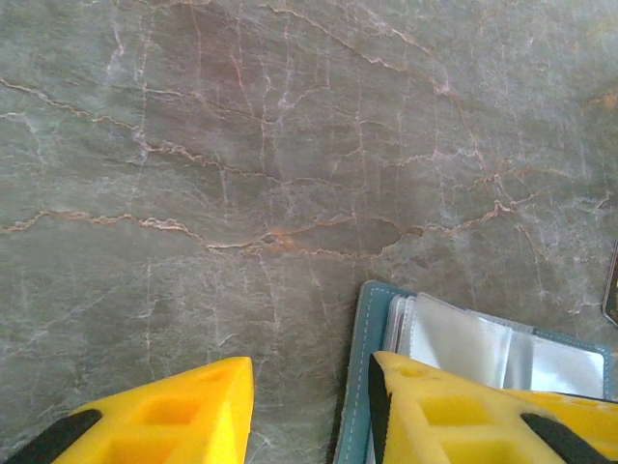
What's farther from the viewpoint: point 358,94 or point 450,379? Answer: Point 358,94.
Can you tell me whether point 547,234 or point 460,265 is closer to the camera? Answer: Point 460,265.
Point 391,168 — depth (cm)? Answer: 17.3 cm.
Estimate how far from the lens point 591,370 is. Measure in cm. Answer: 19.9 cm.
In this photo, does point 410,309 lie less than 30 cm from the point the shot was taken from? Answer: Yes.
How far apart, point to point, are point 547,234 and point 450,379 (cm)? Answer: 17.7 cm.
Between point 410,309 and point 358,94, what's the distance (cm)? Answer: 9.8 cm.
